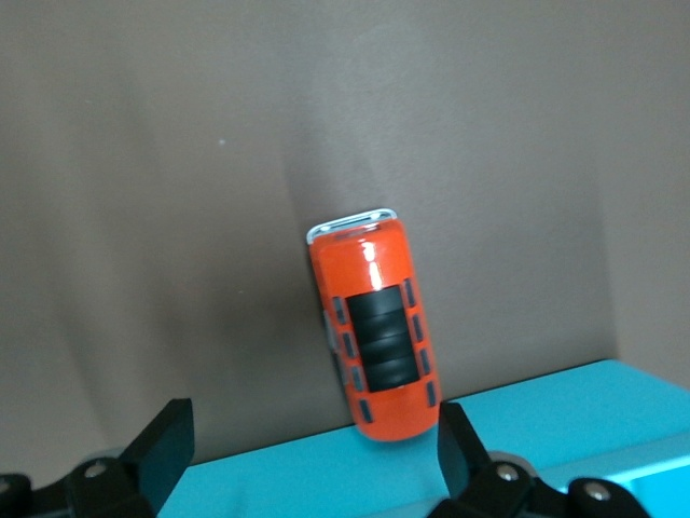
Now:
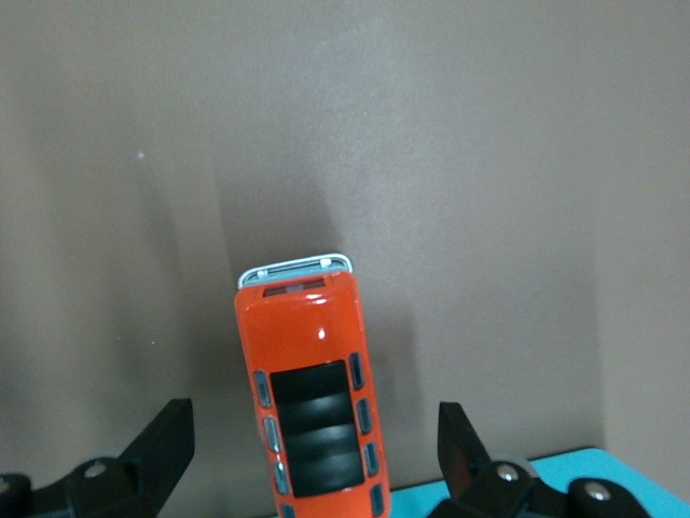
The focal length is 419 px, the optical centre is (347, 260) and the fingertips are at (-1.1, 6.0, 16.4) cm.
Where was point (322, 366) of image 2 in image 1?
[383, 290]
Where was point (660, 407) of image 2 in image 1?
[665, 321]
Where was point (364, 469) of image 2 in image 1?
[420, 369]
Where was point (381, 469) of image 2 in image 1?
[433, 370]
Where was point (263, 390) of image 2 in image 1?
[340, 310]
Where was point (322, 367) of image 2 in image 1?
[383, 291]
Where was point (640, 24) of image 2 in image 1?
out of view
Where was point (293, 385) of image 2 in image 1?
[363, 306]
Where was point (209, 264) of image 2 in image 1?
[281, 226]
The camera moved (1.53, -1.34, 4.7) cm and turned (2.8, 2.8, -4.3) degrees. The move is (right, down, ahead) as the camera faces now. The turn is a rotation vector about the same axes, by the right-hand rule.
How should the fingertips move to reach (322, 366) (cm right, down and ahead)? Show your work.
In image 1: (383, 290)
Lens distortion: small
With the camera's turn undone = (383, 290) rotated by (-2.8, -2.8, 4.3) degrees = (359, 312)
Parallax in y = 312 - 366 = -54 px
Pixels from centre = 312 - 260 = 52 px
Depth = (focal length · move down - pixels from centre · move ahead) / parallax = (419 · (-1.34) - 52 · 4.7) / (-54) = (-561.46 - 244.4) / (-54) = -805.86 / (-54) = 14.9 cm
Right of the camera = (x - centre x) · depth / focal length = (322 - 347) · 14.9 / 419 = -0.9 cm
Down from the camera = (y - centre y) · depth / focal length = (366 - 260) · 14.9 / 419 = 3.8 cm
Offset = (right, down, depth) - fingertips = (-0.9, 3.8, 14.9) - (-1.1, 6.0, 16.4) = (0.2, -2.2, -1.5) cm
Would the fingertips close on that exact spot? no
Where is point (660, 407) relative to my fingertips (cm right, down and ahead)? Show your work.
In image 1: (665, 321)
Lens distortion: small
With the camera's turn undone = (665, 321) rotated by (-2.8, -2.8, 4.3) degrees = (631, 362)
Parallax in y = 362 - 407 = -45 px
Pixels from centre = 362 - 260 = 102 px
Depth = (focal length · move down - pixels from centre · move ahead) / parallax = (419 · (-1.34) - 102 · 4.7) / (-45) = (-561.46 - 479.4) / (-45) = -1040.86 / (-45) = 23.1 cm
Right of the camera ≈ 17.5 cm
Down from the camera ≈ 8.2 cm
Offset = (right, down, depth) - fingertips = (17.5, 8.2, 23.1) - (-1.1, 6.0, 16.4) = (18.6, 2.2, 6.7) cm
Would the fingertips close on that exact spot? no
